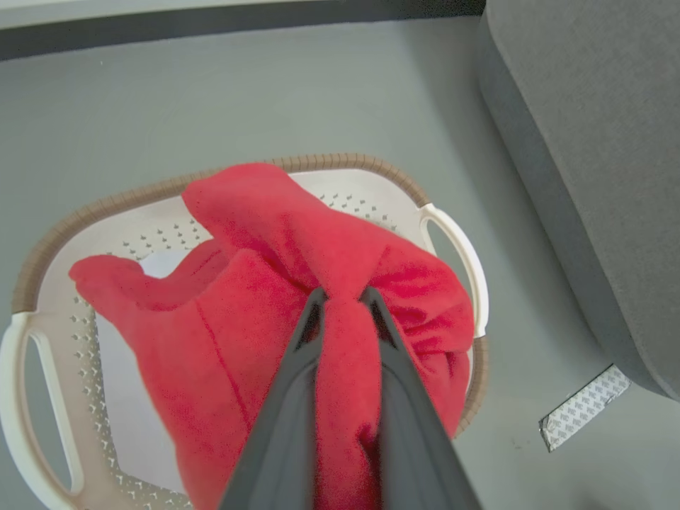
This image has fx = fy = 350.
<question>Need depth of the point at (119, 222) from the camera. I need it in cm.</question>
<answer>It's roughly 23.3 cm from the lens.</answer>
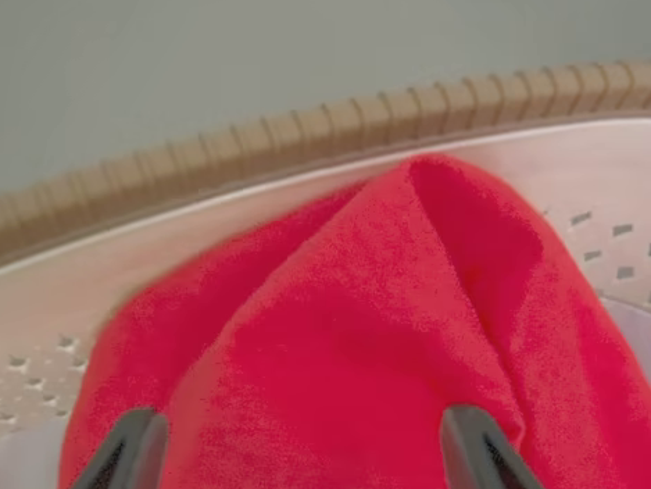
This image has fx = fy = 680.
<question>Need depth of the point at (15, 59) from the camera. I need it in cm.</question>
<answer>It's roughly 31.4 cm from the lens.</answer>
